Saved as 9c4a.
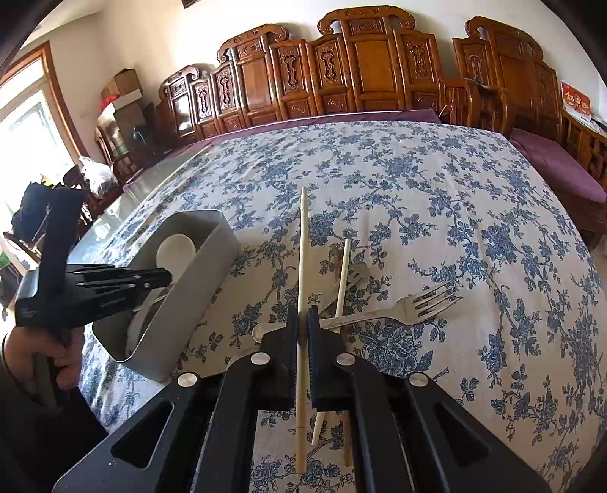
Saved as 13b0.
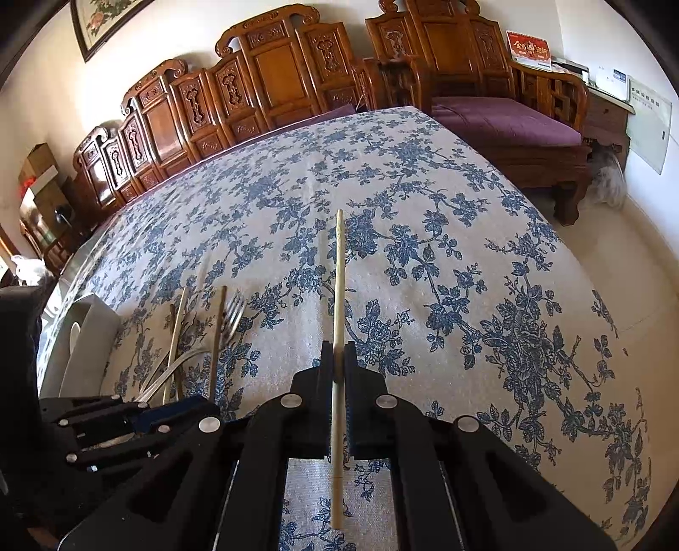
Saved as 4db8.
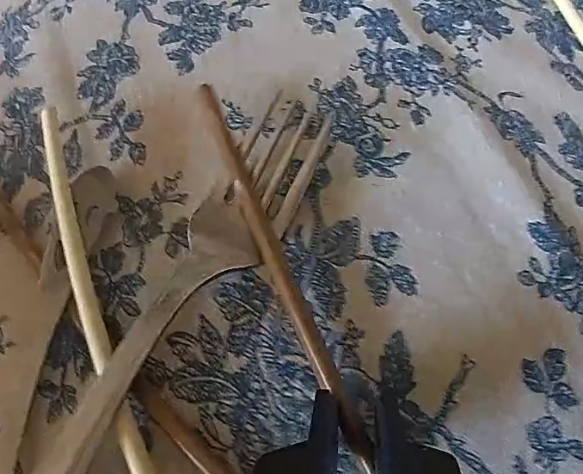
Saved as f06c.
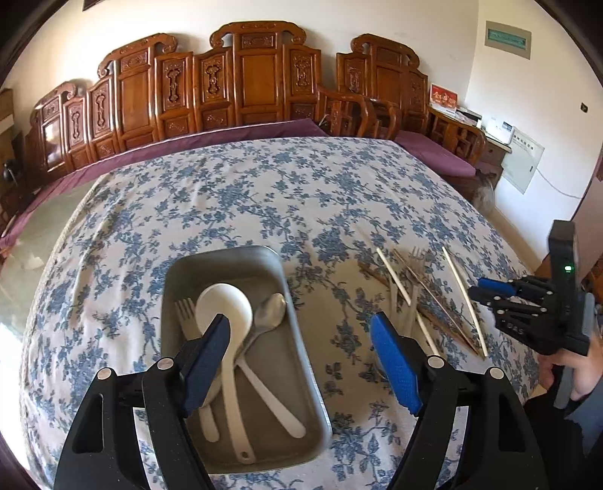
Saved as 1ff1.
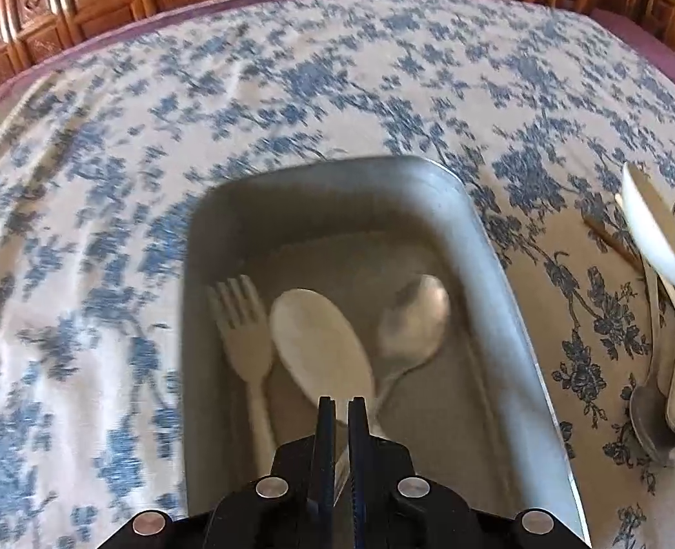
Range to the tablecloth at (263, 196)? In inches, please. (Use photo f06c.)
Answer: 15.9 inches
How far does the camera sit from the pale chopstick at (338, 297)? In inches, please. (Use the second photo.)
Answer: 5.9 inches
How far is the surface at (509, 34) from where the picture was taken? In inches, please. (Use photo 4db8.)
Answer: 8.1 inches
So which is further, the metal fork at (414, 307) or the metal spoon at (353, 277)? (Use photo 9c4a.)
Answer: the metal spoon
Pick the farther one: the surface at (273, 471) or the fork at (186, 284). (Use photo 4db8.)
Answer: the fork at (186, 284)
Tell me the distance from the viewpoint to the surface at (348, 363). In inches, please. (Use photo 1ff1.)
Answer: 6.4 inches
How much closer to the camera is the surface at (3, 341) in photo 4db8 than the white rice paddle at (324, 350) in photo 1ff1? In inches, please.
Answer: 1.1 inches
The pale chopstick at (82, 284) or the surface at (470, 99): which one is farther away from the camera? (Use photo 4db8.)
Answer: the surface at (470, 99)
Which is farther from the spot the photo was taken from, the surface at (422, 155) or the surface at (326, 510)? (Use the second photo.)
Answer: the surface at (422, 155)
